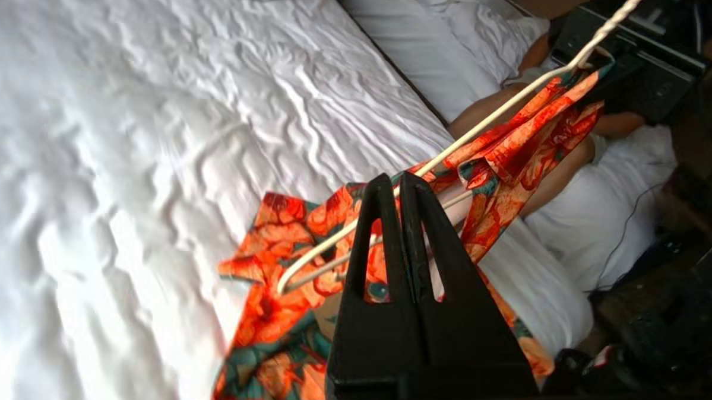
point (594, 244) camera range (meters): 1.310
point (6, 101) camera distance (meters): 0.464
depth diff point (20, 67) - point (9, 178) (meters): 0.102
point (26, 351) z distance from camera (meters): 0.319
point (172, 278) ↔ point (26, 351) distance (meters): 0.131
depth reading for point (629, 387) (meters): 0.511
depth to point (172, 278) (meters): 0.419
